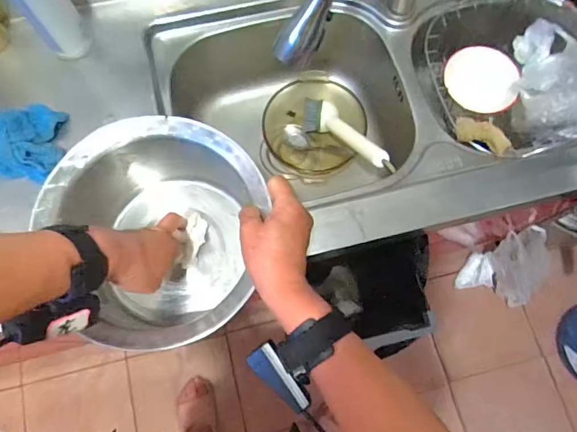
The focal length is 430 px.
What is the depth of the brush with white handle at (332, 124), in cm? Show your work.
Endpoints: (303, 122), (395, 169)
Physical span ≈ 17.0 cm
Span in pixels = √((395 − 303)² + (169 − 122)²) = 103 px
Depth = focal length × physical span / span in pixels = 430 × 17.0 / 103 = 71.0 cm
